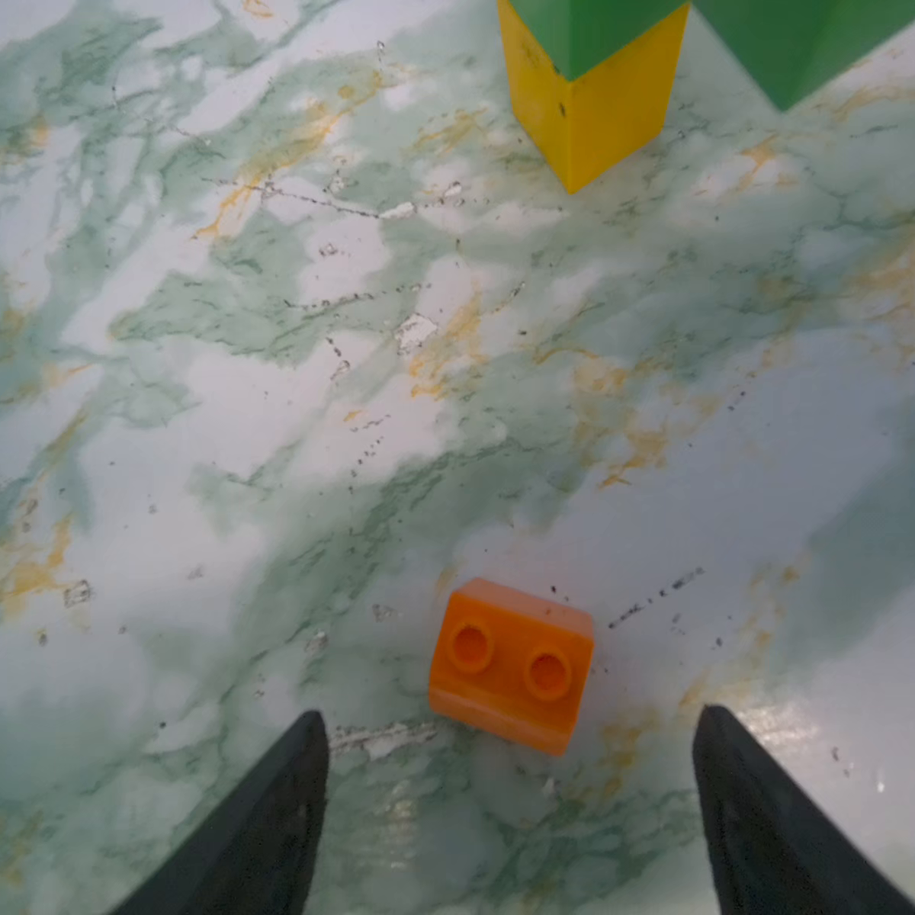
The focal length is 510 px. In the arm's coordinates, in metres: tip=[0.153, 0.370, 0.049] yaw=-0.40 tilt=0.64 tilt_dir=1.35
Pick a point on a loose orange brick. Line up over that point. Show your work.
Loose orange brick: pixel (510, 666)
Spot straight below the gripper: (510, 714)
Error right in the image ≈ 0.000 m
Error up in the image ≈ 0.010 m
Image right, in the arm's axes = (cos(yaw), sin(yaw)) = (cos(-0.40), sin(-0.40)) = (0.921, -0.389)
Image up, in the arm's axes = (-sin(yaw), cos(yaw)) = (0.389, 0.921)
Move = error right · image right + error up · image up = 0.000 · (0.921, -0.389) + 0.010 · (0.389, 0.921) = (0.004, 0.009) m
Goal = tip + move = (0.153, 0.370) + (0.004, 0.009) = (0.157, 0.379) m
Length of the move = √(0.004² + 0.009²) = 0.010 m
Lined up already (within 0.02 m)? 0.010 < 0.02, so yes
